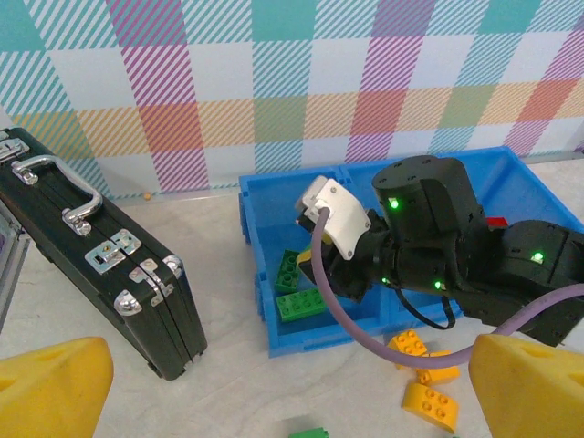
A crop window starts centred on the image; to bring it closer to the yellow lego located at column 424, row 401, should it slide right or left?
right
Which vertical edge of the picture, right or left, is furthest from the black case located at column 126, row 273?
right
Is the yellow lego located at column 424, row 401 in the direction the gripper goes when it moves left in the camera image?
no
